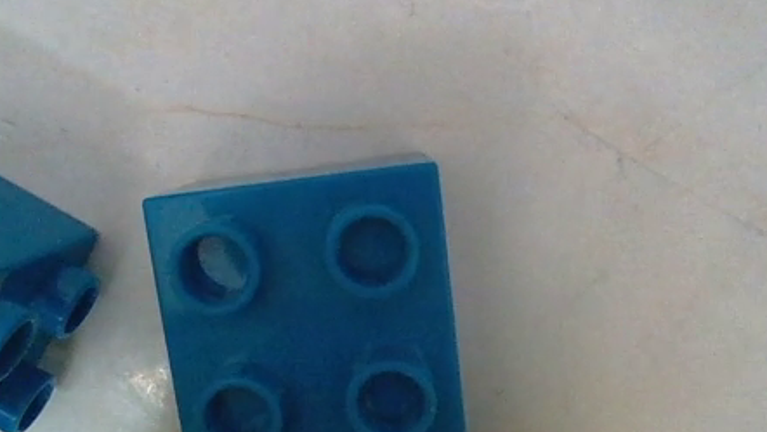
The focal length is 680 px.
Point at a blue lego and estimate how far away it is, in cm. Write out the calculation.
Pixel: (306, 283)
Opposite edges: (178, 400), (457, 363)
Span in pixels = √((457 - 178)² + (400 - 363)²) = 281 px
Real span ≈ 3.0 cm
Depth = focal length × real span / span in pixels = 680 × 3.0 / 281 = 7.3 cm
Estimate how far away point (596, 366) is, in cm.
9.1
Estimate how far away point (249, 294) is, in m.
0.070
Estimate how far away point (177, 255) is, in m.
0.071
